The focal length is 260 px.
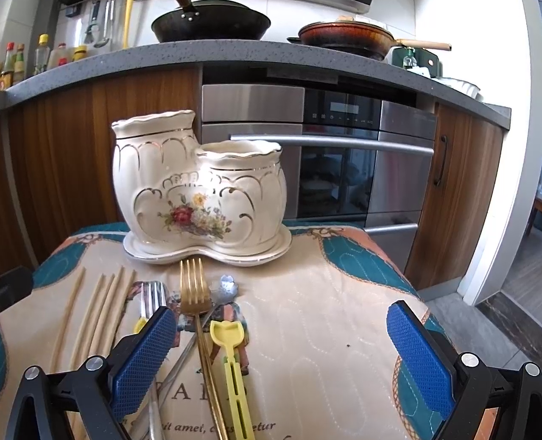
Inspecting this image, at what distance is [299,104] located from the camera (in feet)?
1.610

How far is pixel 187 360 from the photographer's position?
15.7cm

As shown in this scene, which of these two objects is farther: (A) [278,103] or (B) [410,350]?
(A) [278,103]

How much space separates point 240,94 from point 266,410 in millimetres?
487

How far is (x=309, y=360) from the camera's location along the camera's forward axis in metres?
0.159

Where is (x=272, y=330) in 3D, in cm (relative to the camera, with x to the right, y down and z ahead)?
(0.0, 8.4, 18.6)

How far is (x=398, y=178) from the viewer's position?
616 millimetres

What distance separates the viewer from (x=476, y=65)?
686 mm

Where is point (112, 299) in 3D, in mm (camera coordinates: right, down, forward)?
(-150, 72, 204)

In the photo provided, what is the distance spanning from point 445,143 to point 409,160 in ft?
0.506

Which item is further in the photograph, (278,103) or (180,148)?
(278,103)

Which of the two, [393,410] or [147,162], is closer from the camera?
[393,410]

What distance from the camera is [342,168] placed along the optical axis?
57.0 cm

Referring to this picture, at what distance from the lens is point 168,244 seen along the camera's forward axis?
24.5cm

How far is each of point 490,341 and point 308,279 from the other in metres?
1.012

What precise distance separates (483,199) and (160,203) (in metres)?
1.064

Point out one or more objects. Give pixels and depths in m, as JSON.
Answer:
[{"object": "gold fork", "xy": [196, 293], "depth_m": 0.219}, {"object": "flower-ended spoon", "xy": [227, 285], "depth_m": 0.223}, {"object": "silver fork", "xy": [152, 293], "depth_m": 0.220}, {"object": "yellow plastic scoop", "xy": [233, 363], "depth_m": 0.153}]

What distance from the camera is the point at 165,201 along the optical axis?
21.8 centimetres
